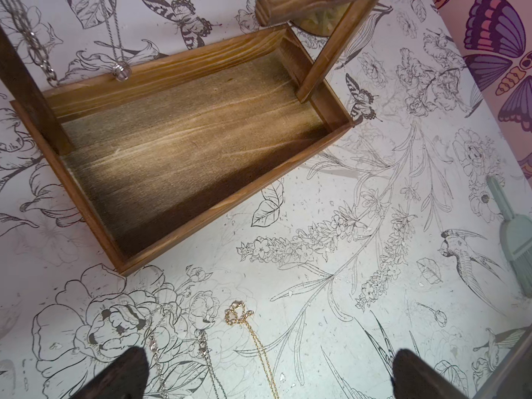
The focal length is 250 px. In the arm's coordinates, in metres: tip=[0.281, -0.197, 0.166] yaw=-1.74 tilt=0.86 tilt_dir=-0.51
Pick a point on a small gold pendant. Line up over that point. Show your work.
Small gold pendant: pixel (239, 313)
Going straight down, the gripper lands at: (209, 332)
Error right in the image ≈ 0.027 m
Error up in the image ≈ 0.016 m
Image right, in the arm's axes = (cos(yaw), sin(yaw)) = (cos(-1.74), sin(-1.74)) = (-0.168, -0.986)
Image up, in the arm's axes = (-sin(yaw), cos(yaw)) = (0.986, -0.168)
Move = error right × image right + error up × image up = 0.027 × (-0.168, -0.986) + 0.016 × (0.986, -0.168) = (0.011, -0.029) m
New position = tip + move = (0.281, -0.197) + (0.011, -0.029) = (0.292, -0.226) m
Length of the move = √(0.011² + (-0.029)²) = 0.031 m
Already lined up (within 0.02 m)? 0.031 ≥ 0.02, so no
